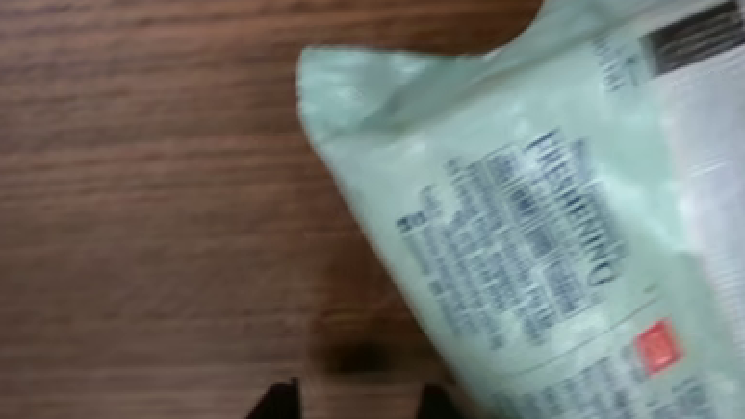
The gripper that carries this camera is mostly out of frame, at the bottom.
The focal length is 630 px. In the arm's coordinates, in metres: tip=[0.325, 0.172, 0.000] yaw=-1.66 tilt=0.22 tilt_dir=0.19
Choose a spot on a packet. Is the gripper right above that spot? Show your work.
Packet: at (661, 193)
Going straight down, the gripper lands at: (361, 372)
Gap right in the picture ≈ 0.036 m
Gap up in the picture ≈ 0.038 m
Picture right, in the arm's axes = (cos(yaw), sin(yaw)) = (cos(-1.66), sin(-1.66)) = (-0.089, -0.996)
Picture up, in the arm's axes = (-sin(yaw), cos(yaw)) = (0.996, -0.089)
Move = gap right · picture right + gap up · picture up = 0.036 · (-0.089, -0.996) + 0.038 · (0.996, -0.089) = (0.035, -0.039) m
Target = tip + move = (0.325, 0.172) + (0.035, -0.039) = (0.360, 0.133) m
Distance to move = √(0.035² + (-0.039)²) = 0.052 m
Lined up (within 0.02 m)? 0.052 ≥ 0.02, so no
